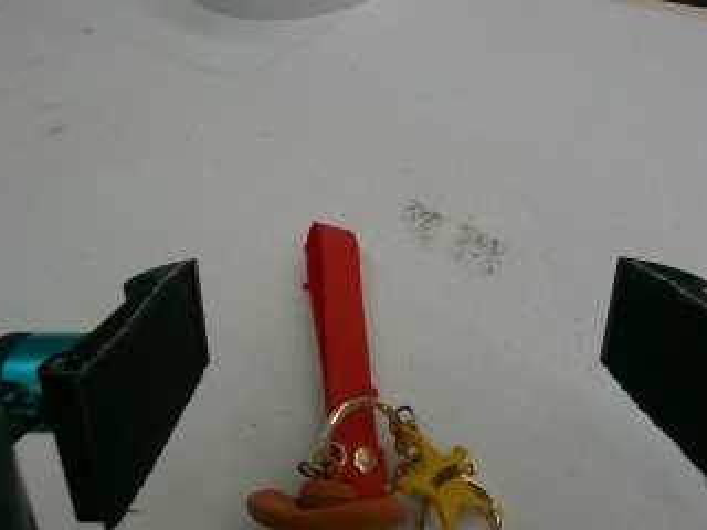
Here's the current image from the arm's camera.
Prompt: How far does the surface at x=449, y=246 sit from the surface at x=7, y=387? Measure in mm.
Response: about 169 millimeters

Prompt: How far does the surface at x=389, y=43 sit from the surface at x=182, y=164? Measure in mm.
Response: about 176 millimeters

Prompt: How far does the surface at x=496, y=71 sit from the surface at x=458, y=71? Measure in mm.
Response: about 24 millimeters

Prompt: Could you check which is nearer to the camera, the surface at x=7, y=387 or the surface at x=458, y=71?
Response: the surface at x=7, y=387

